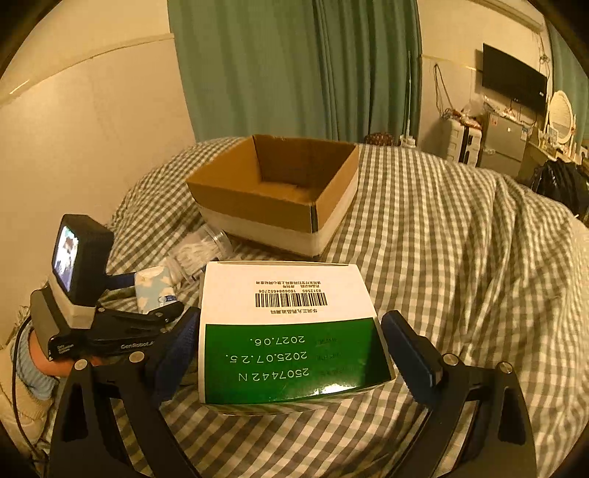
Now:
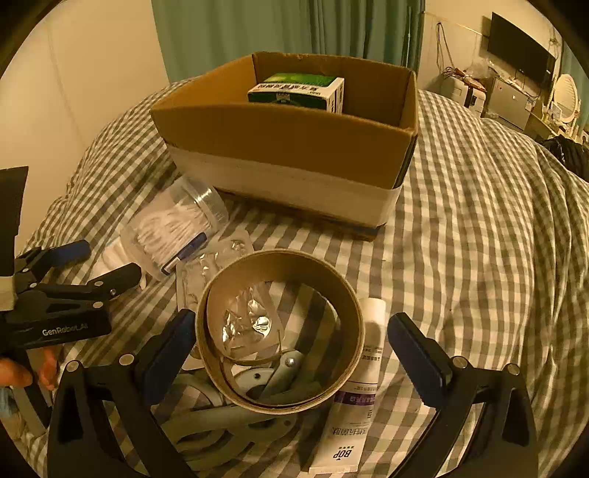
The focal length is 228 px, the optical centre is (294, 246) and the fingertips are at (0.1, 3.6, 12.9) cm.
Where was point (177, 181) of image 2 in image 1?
[202, 226]
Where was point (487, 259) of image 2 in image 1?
[403, 277]
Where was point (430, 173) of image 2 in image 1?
[373, 220]
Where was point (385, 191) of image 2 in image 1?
[310, 235]
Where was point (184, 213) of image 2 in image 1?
[206, 246]
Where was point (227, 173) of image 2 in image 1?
[231, 224]
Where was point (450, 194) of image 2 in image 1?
[384, 234]
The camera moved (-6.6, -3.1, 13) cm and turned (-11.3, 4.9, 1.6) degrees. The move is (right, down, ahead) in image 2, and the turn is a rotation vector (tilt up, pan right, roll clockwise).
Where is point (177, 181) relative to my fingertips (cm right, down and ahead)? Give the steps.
In image 1: (202, 226)
Lens distortion: too large to triangulate
Depth by eye ≈ 18.0 cm
Right of the camera ≈ -10.5 cm
Down from the camera ≈ -5.9 cm
Offset = (right, down, depth) - fingertips = (-10.5, -5.9, 18.0) - (0.1, 3.6, 12.9) = (-10.6, -9.5, 5.1) cm
Would closing now pinch that exact spot? no
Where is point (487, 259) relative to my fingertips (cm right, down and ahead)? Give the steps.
In image 1: (403, 277)
Lens distortion: too large to triangulate
Depth by eye ≈ 16.2 cm
Right of the camera ≈ 18.7 cm
Down from the camera ≈ 1.2 cm
Offset = (right, down, depth) - fingertips = (18.7, 1.2, 16.2) - (0.1, 3.6, 12.9) = (18.6, -2.4, 3.3) cm
Would closing now pinch that exact spot? no
